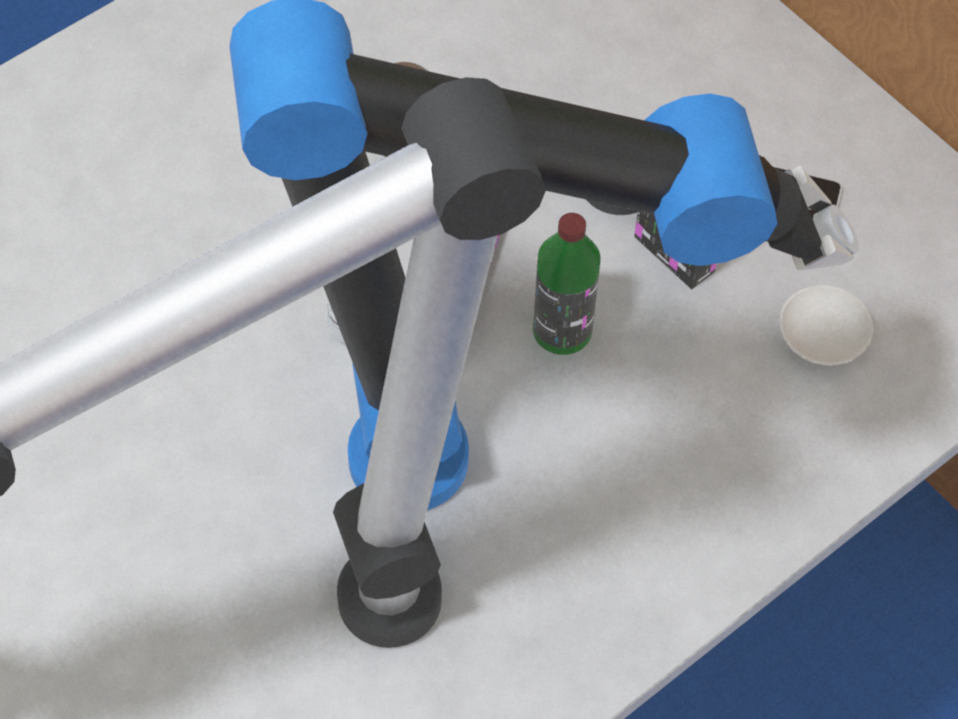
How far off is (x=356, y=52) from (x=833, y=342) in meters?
0.707

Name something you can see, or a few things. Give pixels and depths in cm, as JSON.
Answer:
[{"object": "bottle", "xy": [566, 287], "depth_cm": 218.4}]

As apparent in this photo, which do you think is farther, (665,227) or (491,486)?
(491,486)

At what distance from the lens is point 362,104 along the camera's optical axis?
1629 mm

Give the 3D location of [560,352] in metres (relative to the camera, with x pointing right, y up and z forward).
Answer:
(0.094, 0.008, 2.298)

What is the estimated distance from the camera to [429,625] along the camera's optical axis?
82.91 inches

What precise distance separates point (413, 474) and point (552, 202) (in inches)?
25.79

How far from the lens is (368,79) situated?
1.633 metres

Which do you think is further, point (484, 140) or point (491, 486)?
point (491, 486)

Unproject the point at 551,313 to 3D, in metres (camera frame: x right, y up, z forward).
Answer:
(0.080, 0.051, 2.235)

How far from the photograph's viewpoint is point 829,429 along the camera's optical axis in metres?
2.255

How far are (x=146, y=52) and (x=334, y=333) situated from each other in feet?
1.621

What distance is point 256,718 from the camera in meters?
2.066

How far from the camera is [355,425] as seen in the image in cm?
221.1

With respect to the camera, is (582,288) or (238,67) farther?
(582,288)

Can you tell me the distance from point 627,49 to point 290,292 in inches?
44.23

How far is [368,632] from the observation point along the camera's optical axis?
208.3 centimetres

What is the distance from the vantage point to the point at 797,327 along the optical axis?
2320 millimetres
